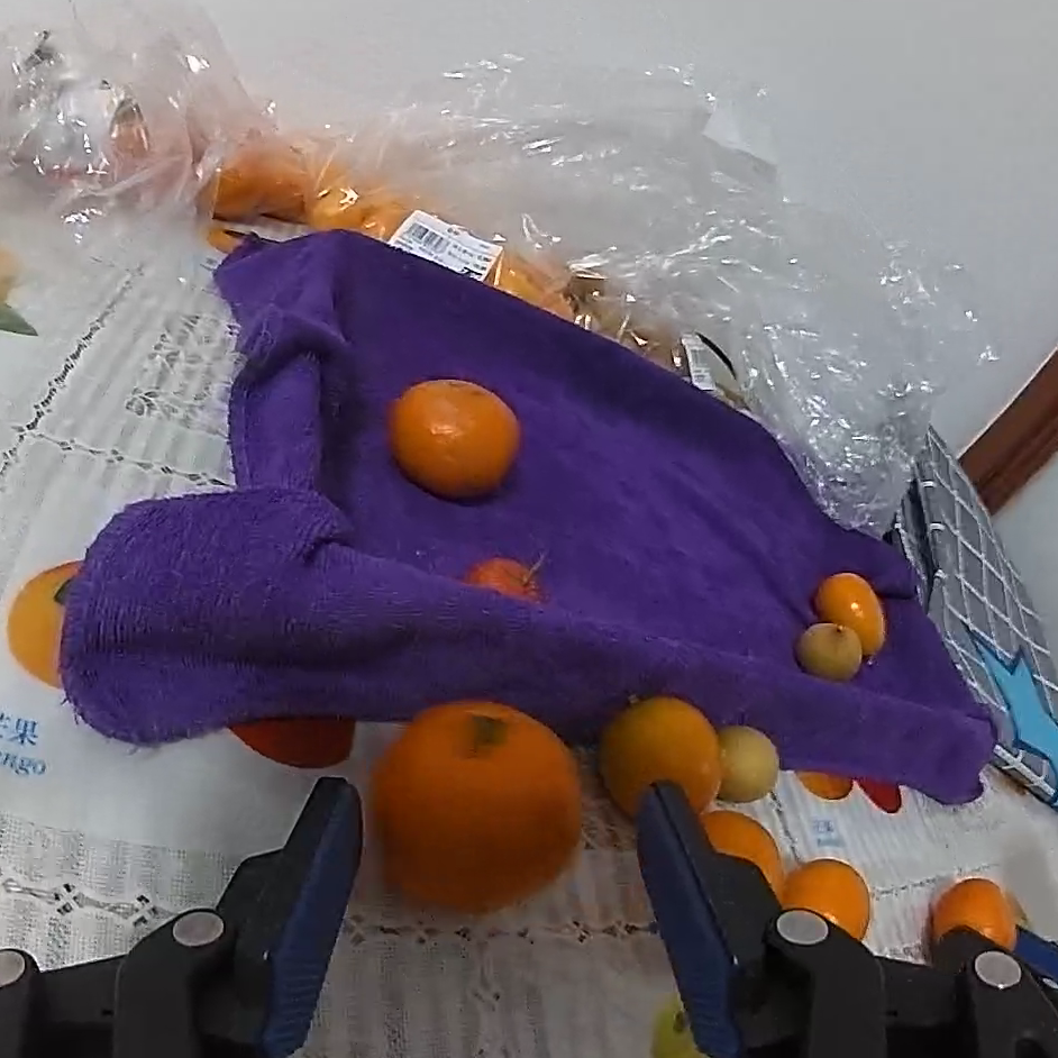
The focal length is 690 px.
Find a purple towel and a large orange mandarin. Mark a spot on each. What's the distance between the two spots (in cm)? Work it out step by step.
Purple towel: pixel (307, 587), depth ≈ 12.5 cm
Large orange mandarin: pixel (475, 805), depth ≈ 11.9 cm
Gap across the image ≈ 5.0 cm
Depth gap = 12.5 - 11.9 = 0.6 cm
Straight-line distance = √(gap across the image² + depth gap²) = √(5.0² + 0.6²) = 5.0 cm
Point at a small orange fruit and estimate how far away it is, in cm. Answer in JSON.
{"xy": [656, 740], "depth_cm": 16.4}
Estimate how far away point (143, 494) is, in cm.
16.3
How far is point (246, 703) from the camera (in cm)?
13.4
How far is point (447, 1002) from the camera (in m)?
0.121
